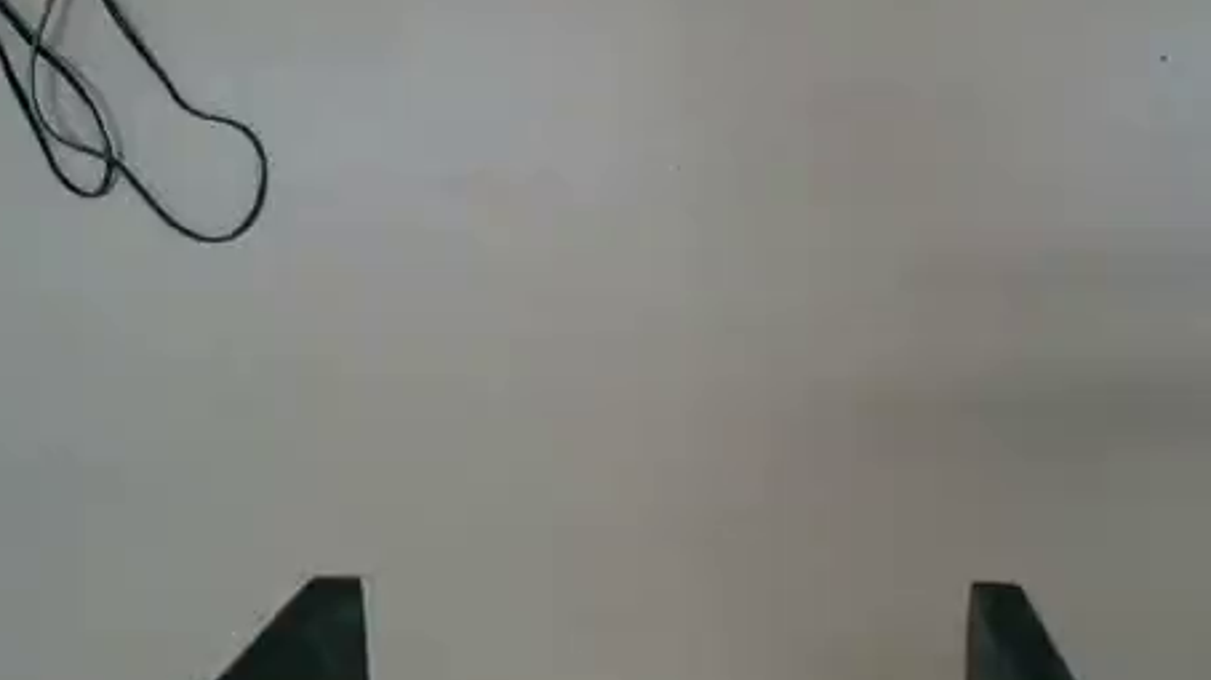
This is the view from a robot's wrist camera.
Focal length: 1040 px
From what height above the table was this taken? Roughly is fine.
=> It's 633 millimeters up.
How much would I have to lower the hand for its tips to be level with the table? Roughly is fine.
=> The drop is 482 millimeters.
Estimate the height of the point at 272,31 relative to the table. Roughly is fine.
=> Its height is 0 millimeters.
